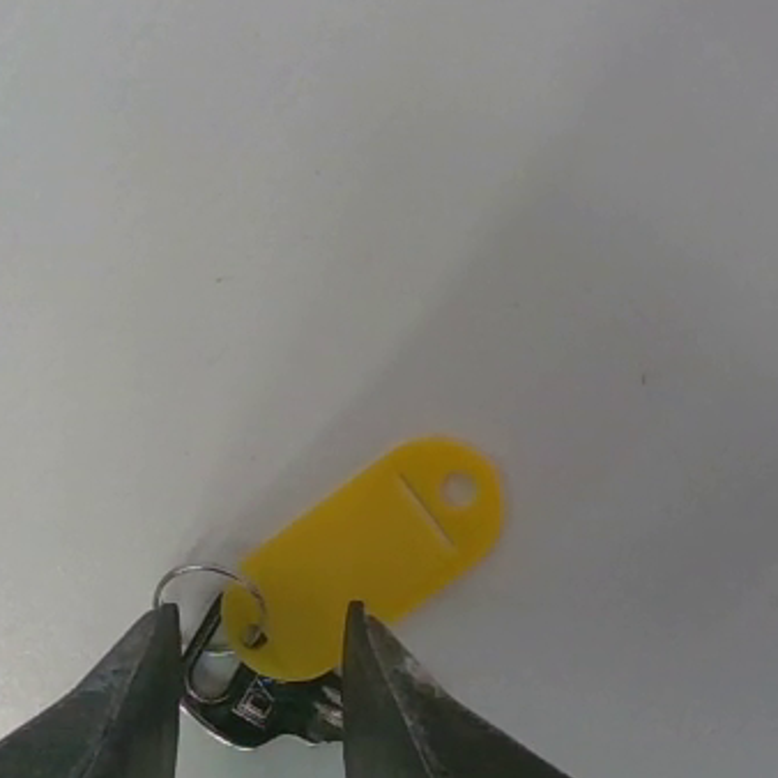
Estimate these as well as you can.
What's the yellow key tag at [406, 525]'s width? 2.2 centimetres
